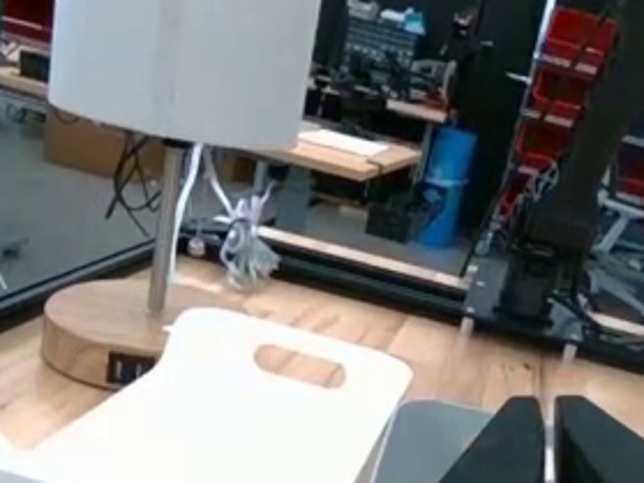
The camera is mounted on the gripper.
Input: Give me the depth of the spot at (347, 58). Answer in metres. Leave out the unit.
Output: 3.60
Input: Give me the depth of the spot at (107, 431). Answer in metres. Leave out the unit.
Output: 0.36
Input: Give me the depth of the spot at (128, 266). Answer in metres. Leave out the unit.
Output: 0.71
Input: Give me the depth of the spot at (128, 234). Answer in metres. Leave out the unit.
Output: 3.30
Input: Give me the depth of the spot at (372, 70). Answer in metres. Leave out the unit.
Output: 3.59
